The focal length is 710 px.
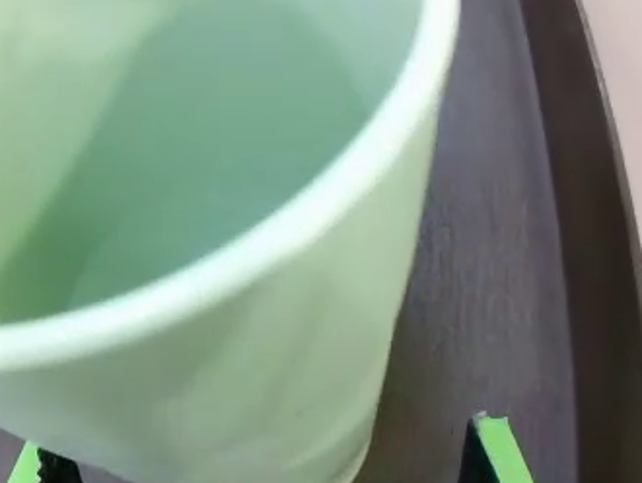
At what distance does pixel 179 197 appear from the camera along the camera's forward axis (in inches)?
5.42

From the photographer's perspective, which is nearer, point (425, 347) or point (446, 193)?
point (425, 347)

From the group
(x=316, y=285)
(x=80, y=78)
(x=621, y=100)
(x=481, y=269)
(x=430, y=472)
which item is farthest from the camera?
(x=621, y=100)

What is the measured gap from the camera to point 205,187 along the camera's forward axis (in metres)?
0.137

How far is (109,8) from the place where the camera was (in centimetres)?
11.3

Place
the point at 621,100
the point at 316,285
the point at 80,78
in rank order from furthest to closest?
the point at 621,100
the point at 80,78
the point at 316,285

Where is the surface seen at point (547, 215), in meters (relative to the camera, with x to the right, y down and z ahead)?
(0.076, -0.009, 0.230)

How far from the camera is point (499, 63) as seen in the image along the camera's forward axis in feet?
0.884

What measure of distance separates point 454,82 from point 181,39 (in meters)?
0.168

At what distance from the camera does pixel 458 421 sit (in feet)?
0.649

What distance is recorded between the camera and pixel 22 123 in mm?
114

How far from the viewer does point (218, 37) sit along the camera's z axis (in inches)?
4.63

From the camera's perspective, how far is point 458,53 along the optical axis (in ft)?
0.899

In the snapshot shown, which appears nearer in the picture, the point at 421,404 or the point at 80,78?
the point at 80,78

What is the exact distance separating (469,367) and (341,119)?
0.113m

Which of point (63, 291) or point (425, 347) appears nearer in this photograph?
point (63, 291)

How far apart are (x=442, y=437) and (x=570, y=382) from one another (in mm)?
42

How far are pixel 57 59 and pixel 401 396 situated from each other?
5.43 inches

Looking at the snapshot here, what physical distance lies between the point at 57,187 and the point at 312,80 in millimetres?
51

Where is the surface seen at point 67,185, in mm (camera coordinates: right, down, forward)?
(-47, -10, 125)

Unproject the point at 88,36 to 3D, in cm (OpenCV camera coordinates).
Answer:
(-4.0, -3.6, 11.4)

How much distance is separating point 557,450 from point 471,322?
4.8cm

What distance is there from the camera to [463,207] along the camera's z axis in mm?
235
